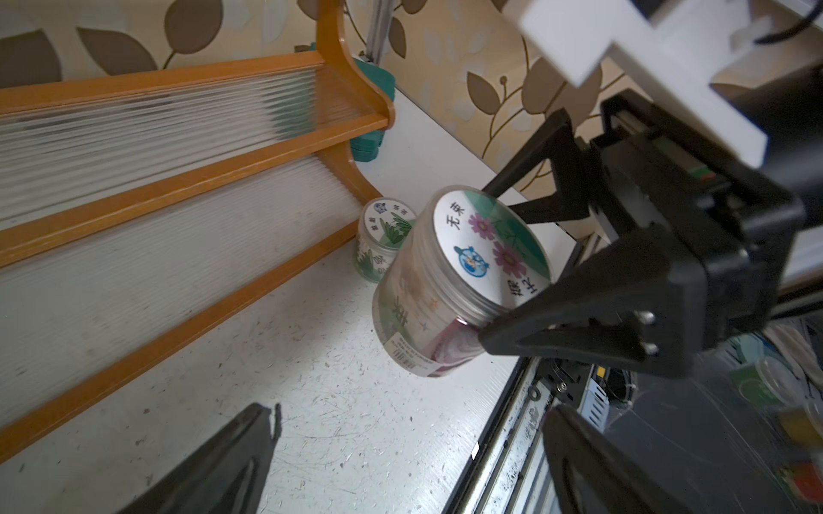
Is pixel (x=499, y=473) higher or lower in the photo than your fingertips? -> lower
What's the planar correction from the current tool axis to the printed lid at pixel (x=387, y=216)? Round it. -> left: 3 cm and down: 4 cm
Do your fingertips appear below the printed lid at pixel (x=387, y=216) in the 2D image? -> yes
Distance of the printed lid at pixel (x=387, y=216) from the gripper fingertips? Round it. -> 30 cm
